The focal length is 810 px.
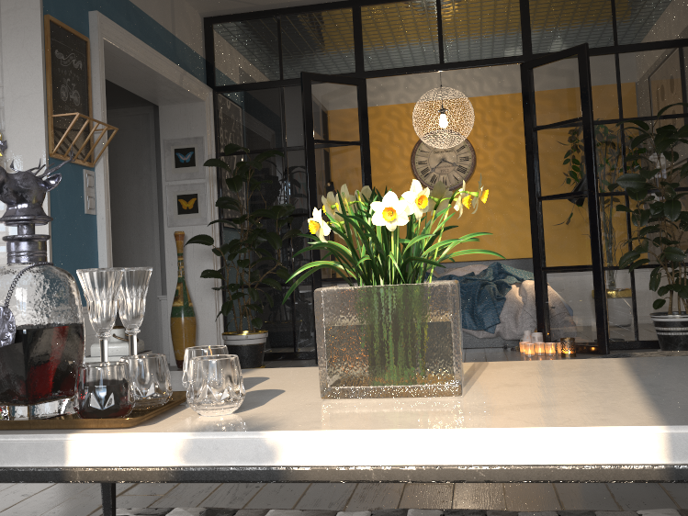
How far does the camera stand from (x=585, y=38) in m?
6.50

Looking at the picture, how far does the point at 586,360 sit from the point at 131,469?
0.95m

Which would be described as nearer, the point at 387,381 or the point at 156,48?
the point at 387,381

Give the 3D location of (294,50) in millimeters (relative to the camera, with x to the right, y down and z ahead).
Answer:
(-423, -1765, 6869)

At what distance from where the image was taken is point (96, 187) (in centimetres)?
476

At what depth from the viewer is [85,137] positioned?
465 centimetres

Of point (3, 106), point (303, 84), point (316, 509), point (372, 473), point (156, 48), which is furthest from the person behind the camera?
point (303, 84)

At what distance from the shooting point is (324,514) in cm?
234

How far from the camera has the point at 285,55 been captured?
22.6ft

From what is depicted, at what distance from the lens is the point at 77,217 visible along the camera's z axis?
4.52 m

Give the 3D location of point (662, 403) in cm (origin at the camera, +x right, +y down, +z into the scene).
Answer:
(42, 19, 111)

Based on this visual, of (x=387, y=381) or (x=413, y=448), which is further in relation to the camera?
(x=387, y=381)

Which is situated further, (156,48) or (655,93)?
(655,93)

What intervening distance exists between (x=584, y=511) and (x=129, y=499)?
1416mm

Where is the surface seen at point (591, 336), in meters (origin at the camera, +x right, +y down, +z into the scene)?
(1.83, 0.58, 6.15)

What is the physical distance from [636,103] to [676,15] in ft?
2.44

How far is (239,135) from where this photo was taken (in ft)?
22.8

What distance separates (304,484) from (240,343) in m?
3.40

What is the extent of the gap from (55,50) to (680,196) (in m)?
4.38

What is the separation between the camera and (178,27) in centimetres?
635

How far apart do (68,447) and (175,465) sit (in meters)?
0.15

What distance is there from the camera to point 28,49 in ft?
13.8

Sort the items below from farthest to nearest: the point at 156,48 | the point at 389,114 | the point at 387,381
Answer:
the point at 389,114 > the point at 156,48 > the point at 387,381
